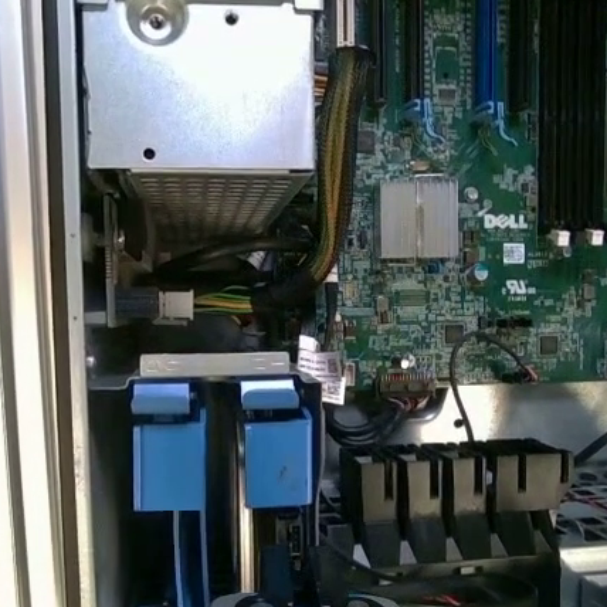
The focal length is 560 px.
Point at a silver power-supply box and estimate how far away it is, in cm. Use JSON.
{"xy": [202, 85], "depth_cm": 14.9}
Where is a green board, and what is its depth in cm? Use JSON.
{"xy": [573, 294], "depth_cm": 31.8}
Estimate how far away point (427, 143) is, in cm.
30.2
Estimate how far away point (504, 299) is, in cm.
31.3
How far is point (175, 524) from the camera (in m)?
0.192
